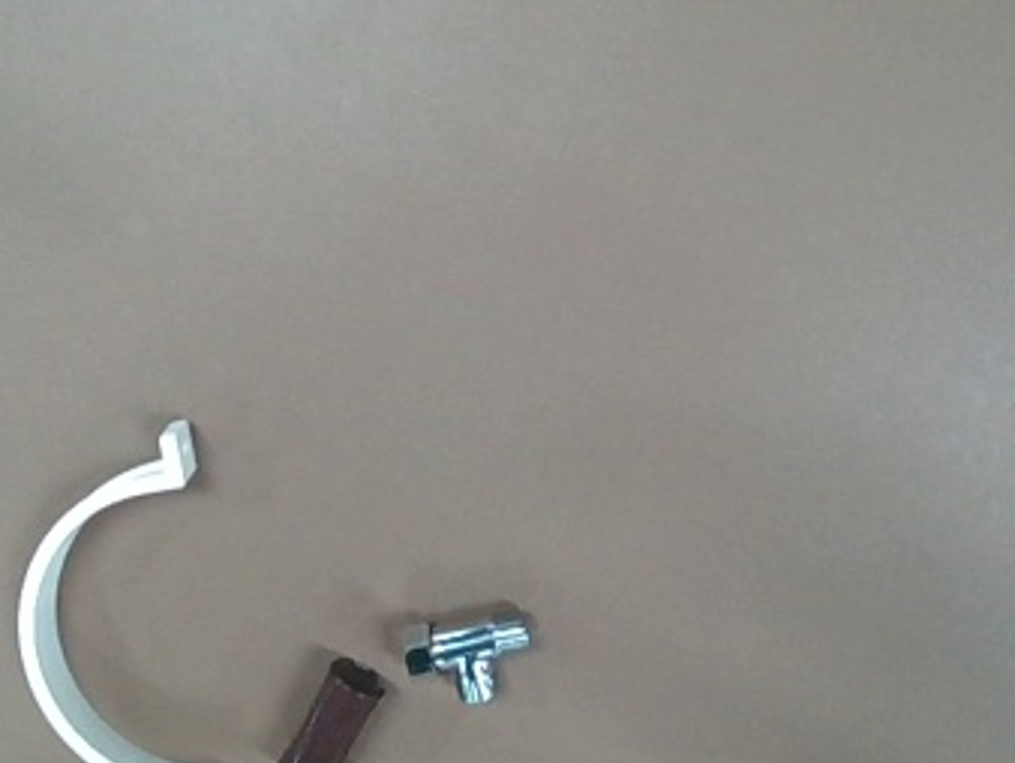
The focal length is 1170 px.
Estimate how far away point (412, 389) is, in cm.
53.8
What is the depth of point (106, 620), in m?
0.563
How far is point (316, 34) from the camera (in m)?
0.513
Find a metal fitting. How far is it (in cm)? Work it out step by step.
Location: (460, 647)
Opposite edges: (410, 668), (517, 650)
Size in the image = sqrt((517 - 410)^2 + (668 - 650)^2) = 109 px
Real size ≈ 5.1 cm
Depth = focal length * real size / size in the image = 1170 * 5.1 / 109 = 54.7 cm
